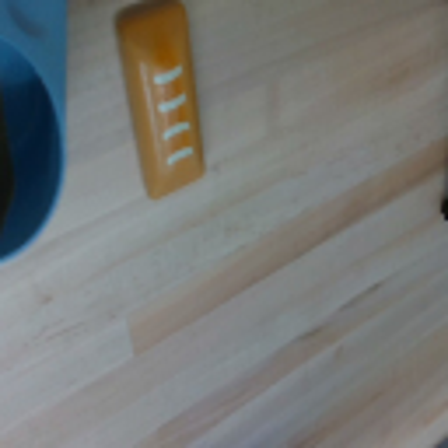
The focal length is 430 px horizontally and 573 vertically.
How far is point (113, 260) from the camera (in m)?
0.355
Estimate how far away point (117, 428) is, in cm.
40.3
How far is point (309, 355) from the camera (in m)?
0.489
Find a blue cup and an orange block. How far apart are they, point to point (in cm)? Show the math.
Blue cup: at (29, 89), depth ≈ 29.6 cm
Orange block: at (155, 40), depth ≈ 30.3 cm
Offset in the image plane ≈ 8.9 cm
Depth offset = 30.3 - 29.6 = 0.7 cm
Total distance = sqrt(offset in the image plane^2 + depth offset^2) = sqrt(8.9^2 + 0.7^2) = 8.9 cm
